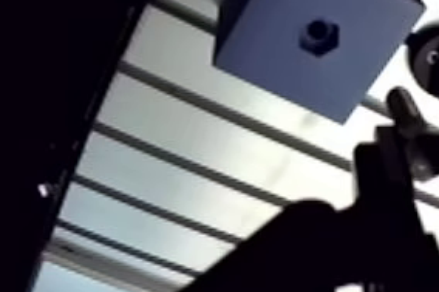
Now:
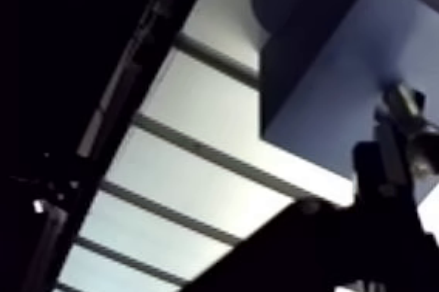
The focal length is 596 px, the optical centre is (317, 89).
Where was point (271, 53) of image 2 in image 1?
[226, 6]
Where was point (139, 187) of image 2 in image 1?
[126, 126]
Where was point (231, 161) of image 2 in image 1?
[204, 102]
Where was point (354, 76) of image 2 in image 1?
[281, 12]
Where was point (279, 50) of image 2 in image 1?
[230, 0]
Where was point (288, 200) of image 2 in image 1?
[251, 134]
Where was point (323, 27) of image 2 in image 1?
out of view
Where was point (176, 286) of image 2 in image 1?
[161, 218]
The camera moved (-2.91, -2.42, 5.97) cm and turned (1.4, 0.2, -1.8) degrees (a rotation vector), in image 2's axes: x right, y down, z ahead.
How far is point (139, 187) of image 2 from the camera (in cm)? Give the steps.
Match in image 1: (126, 126)
Lens distortion: too large to triangulate
Estimated depth ≈ 31.2 cm
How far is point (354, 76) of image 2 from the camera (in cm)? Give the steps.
Match in image 1: (281, 12)
Lens distortion: small
With the camera's turn undone = (281, 12) rotated by (-1.4, -0.2, 1.8) degrees = (281, 26)
Disparity in x = 281 − 354 = -73 px
Pixels from centre = 281 − 317 = -36 px
Depth = (focal length × move right − pixels from centre × move ahead) / disparity = (596 × (-2.91) − (-36) × 5.97) / (-73) = (-1734.36 − (-214.92)) / (-73) = -1519.44 / (-73) = 20.8 cm
